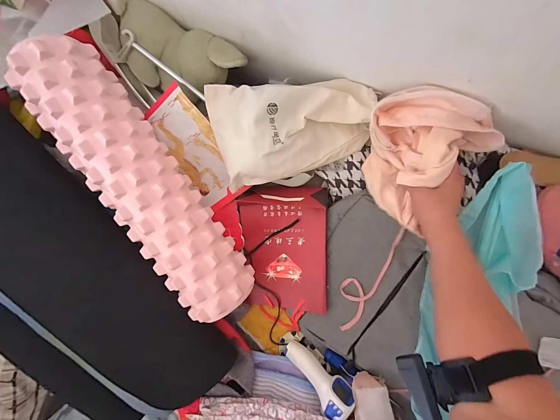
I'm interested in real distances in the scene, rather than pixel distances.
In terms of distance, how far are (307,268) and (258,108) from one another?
0.909 ft

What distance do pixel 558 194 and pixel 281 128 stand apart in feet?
1.401

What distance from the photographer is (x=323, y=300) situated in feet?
1.462

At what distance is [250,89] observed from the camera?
39.4 cm

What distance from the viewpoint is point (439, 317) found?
0.307 meters

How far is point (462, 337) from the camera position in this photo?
273 mm

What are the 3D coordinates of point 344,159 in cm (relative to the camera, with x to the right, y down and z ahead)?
(11.4, -8.9, 45.5)

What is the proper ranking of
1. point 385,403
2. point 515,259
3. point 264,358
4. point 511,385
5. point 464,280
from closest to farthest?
1. point 511,385
2. point 464,280
3. point 515,259
4. point 385,403
5. point 264,358

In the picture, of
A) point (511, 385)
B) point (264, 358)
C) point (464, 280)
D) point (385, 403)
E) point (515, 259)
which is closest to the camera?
point (511, 385)

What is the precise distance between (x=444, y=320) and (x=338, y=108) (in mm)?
327

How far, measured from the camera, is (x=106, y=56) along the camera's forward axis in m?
0.402

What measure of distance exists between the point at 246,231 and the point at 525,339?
0.388 m

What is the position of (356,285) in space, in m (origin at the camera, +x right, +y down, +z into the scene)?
(0.131, 0.129, 0.440)

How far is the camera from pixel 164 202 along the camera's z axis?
0.365 metres

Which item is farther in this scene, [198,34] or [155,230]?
[198,34]

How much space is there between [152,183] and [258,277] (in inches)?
9.72

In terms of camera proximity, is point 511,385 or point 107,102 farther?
point 107,102

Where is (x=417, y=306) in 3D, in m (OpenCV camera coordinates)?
(0.207, 0.146, 0.388)

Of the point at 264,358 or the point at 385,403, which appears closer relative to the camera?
the point at 385,403

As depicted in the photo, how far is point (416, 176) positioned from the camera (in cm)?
35.5

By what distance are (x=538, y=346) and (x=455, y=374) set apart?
0.638 ft

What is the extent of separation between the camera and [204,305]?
38.5 centimetres

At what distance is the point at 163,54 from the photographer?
426 mm
